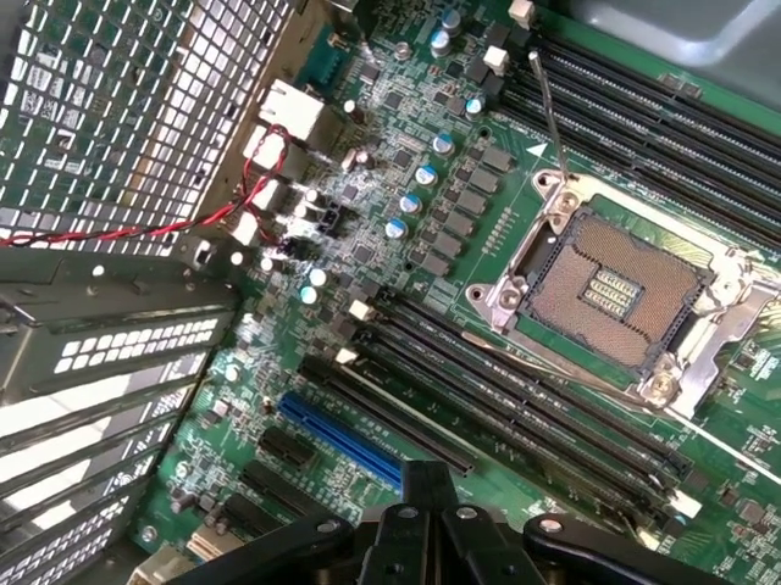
(1) Determine the physical width of the processor chip at (611, 291).
Options: 27 mm | 58 mm
Solution: 58 mm
(2) From where this photo was taken, how far away is the processor chip at (611, 291)?
Options: 92 mm | 199 mm
Solution: 199 mm
